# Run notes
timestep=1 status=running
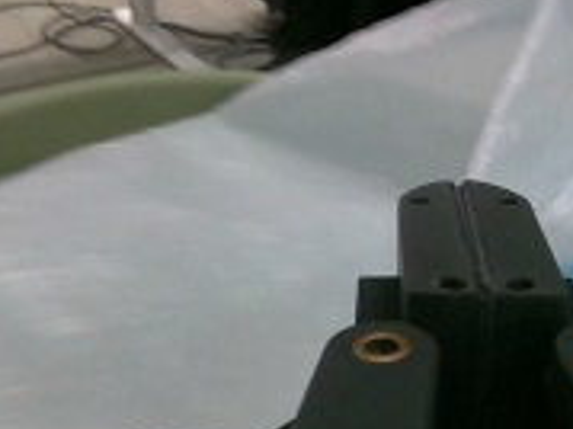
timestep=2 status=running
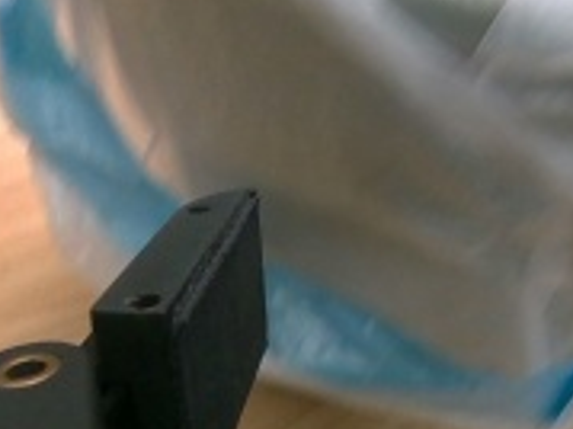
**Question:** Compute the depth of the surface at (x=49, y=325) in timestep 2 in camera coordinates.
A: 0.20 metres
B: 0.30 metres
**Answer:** B

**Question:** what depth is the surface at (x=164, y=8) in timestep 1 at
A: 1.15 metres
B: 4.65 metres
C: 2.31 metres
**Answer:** C

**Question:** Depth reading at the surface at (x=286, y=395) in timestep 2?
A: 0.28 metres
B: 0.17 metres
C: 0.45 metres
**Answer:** A

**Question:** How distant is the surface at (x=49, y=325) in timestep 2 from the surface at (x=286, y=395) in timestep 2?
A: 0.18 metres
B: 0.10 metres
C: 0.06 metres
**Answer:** B

